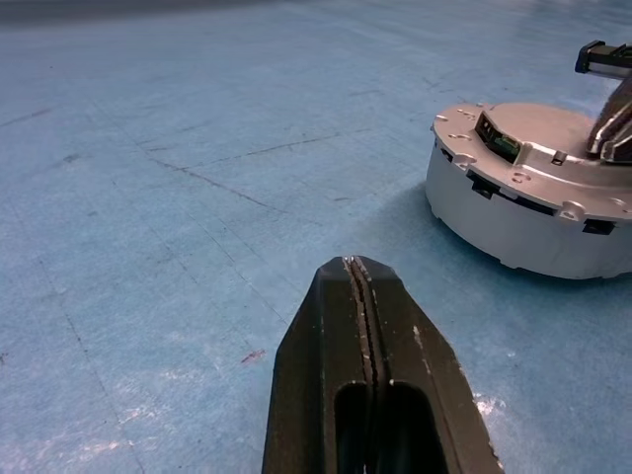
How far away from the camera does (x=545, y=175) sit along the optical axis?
0.453 ft

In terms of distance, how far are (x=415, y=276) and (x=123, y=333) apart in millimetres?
101

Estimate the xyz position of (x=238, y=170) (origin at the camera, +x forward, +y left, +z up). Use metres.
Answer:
(0.193, 0.039, 0.034)

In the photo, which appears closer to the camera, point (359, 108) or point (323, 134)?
point (323, 134)

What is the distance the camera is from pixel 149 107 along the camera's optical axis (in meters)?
0.242

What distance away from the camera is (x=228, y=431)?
0.099 m

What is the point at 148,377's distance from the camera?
10.9 cm

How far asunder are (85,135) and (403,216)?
0.573ft

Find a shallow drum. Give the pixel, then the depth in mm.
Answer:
[533, 188], 131 mm

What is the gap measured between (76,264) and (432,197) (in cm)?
14.1

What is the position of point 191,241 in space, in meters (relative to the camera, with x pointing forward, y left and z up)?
(0.152, 0.049, -0.001)

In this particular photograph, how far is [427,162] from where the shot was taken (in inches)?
8.32

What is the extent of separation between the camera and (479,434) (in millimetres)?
55

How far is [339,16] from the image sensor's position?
0.465 meters

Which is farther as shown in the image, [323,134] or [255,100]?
[255,100]

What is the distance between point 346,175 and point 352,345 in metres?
0.140

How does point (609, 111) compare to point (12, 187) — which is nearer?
point (609, 111)

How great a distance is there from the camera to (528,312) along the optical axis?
0.135 metres
